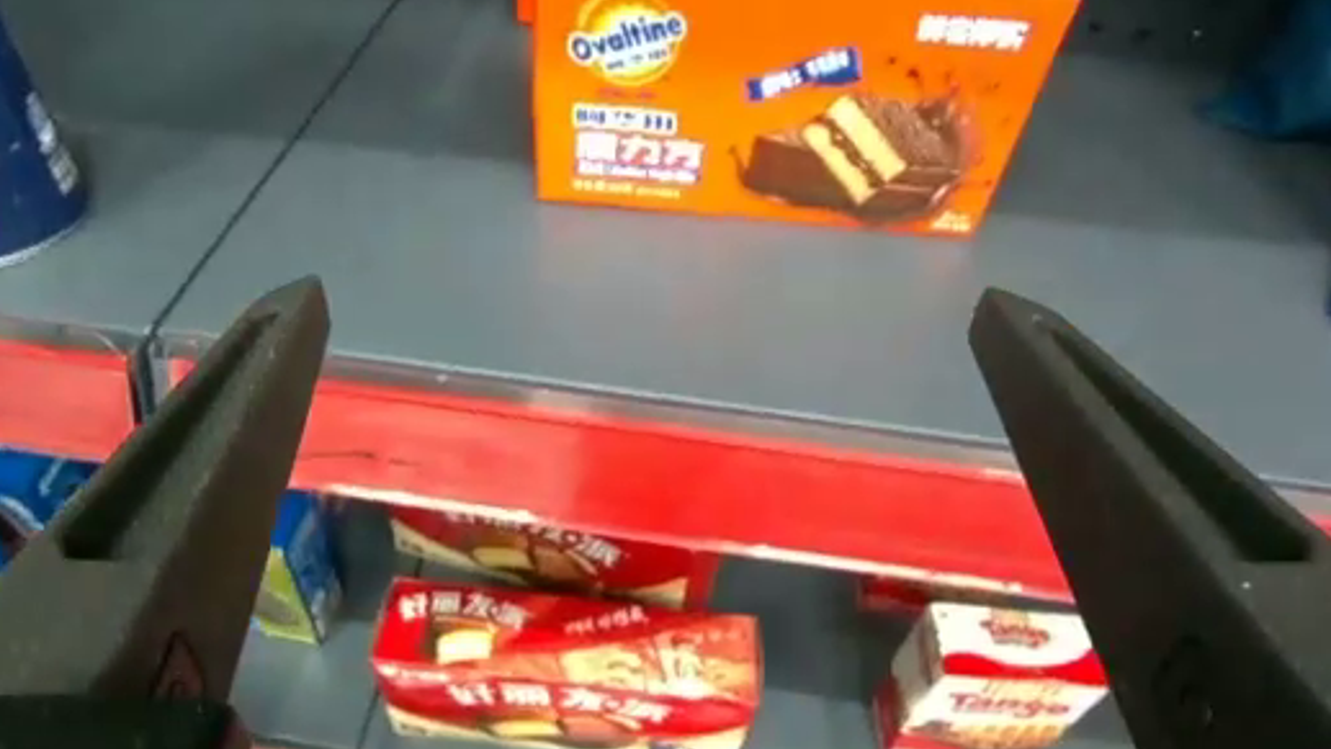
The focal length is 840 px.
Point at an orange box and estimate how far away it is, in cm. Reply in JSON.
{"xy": [791, 73], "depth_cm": 28.0}
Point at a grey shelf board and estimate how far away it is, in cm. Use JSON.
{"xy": [1170, 227], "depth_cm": 32.7}
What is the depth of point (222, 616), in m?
0.086
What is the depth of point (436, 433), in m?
0.270
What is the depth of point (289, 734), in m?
0.559
